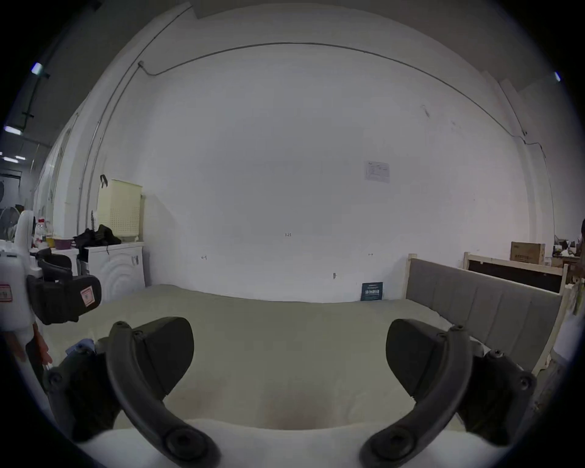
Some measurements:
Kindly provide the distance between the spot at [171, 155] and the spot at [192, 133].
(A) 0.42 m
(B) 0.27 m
(B) 0.27 m
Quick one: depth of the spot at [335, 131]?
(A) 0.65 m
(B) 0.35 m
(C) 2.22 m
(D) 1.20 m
(D) 1.20 m
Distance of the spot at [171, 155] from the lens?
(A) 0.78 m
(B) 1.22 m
(B) 1.22 m
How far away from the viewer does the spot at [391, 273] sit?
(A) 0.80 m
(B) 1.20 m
(B) 1.20 m
